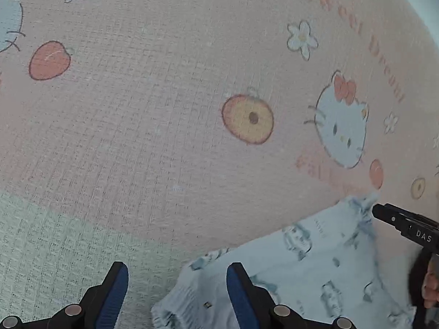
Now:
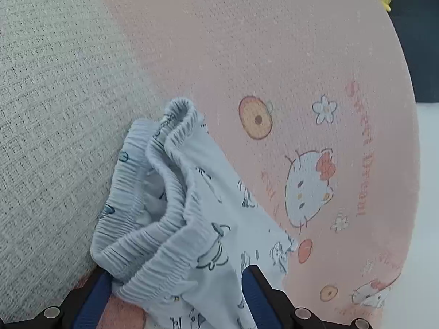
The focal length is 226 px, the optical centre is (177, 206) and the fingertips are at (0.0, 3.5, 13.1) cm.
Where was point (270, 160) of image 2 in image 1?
[294, 143]
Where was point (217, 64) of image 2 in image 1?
[167, 102]
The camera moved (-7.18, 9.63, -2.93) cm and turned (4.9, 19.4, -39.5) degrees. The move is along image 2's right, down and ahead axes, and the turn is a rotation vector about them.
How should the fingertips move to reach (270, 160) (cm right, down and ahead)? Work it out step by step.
Match in image 1: (294, 143)
Lens distortion: too large to triangulate
Depth ≈ 32.4 cm
Right of the camera ≈ 14.5 cm
Down from the camera ≈ -7.1 cm
From the fingertips = (right, down, depth) - fingertips = (14.5, -7.1, 32.4) - (0.0, 3.5, 13.1) = (14.5, -10.6, 19.3) cm
Is that point where the fingertips would close? no
